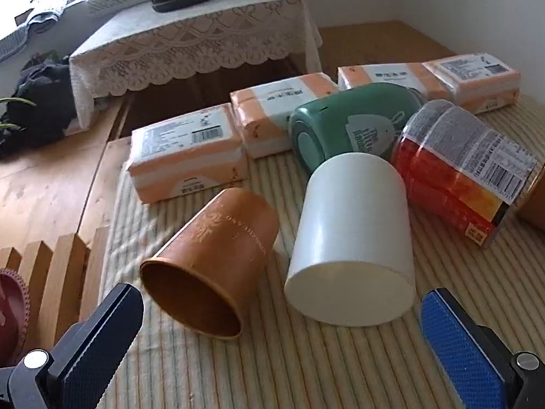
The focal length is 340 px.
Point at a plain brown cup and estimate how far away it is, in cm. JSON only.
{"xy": [215, 257], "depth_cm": 18.0}
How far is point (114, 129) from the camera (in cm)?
108.4
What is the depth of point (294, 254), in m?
0.19
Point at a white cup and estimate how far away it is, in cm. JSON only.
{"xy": [352, 241], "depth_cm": 16.8}
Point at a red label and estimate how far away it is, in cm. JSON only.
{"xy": [463, 169], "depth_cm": 20.6}
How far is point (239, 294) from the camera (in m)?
0.18
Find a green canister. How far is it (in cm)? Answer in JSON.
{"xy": [347, 130], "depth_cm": 25.1}
